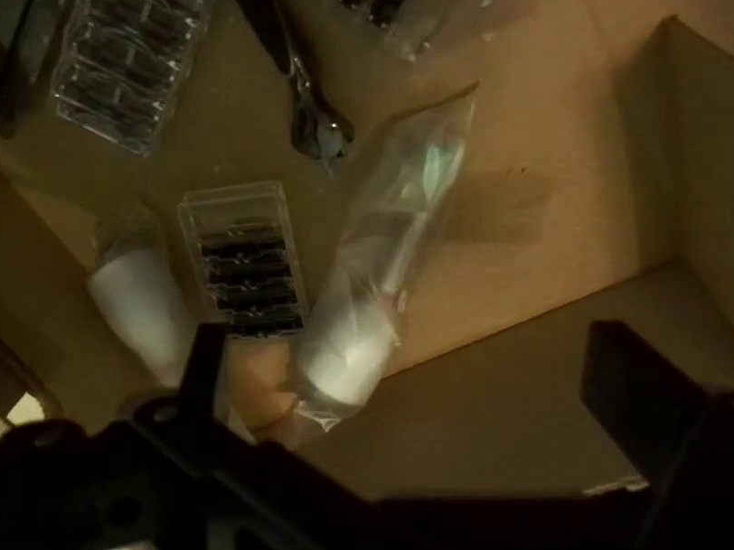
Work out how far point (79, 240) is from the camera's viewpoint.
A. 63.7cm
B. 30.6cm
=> B.
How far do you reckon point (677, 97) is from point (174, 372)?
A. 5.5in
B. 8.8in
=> B.
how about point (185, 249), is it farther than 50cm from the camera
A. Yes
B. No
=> B.
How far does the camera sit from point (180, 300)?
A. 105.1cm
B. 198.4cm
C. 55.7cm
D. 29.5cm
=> D.
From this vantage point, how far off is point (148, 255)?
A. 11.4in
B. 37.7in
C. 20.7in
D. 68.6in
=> A.
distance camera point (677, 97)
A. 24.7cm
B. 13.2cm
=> A.
